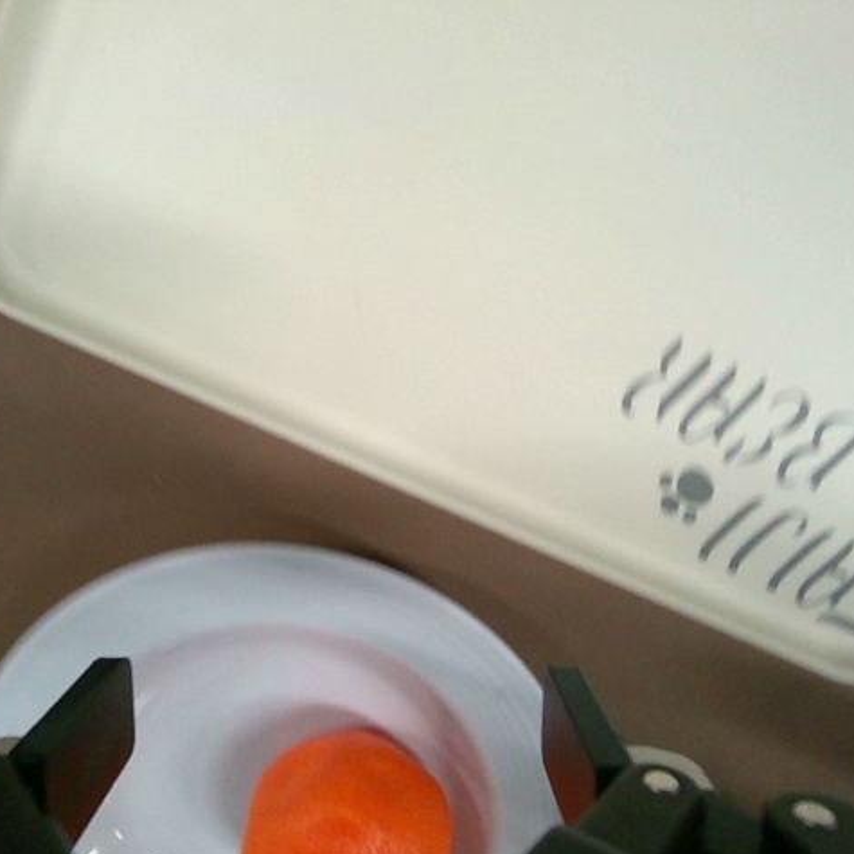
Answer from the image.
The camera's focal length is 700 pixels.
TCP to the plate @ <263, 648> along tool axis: 8.1 centimetres
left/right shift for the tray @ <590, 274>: Right: 7.9 centimetres
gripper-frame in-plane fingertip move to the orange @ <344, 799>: Left: 0.2 centimetres; down: 6.0 centimetres
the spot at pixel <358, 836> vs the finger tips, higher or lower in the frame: Lower
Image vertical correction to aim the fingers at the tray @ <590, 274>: Up
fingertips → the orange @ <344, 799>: 8.3 centimetres
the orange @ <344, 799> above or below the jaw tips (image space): Below
